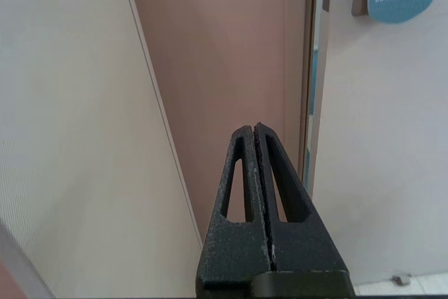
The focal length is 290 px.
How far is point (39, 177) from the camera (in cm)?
23.8
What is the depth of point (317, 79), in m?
0.59
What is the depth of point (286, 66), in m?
0.62
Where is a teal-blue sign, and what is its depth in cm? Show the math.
Position in the image: (397, 1)
Opposite edges: (368, 4), (429, 4)
Size in pixels = 429 - 368 = 61 px
Real size ≈ 10.1 cm
Depth = focal length · real size / size in pixels = 290 · 10.1 / 61 = 48.0 cm
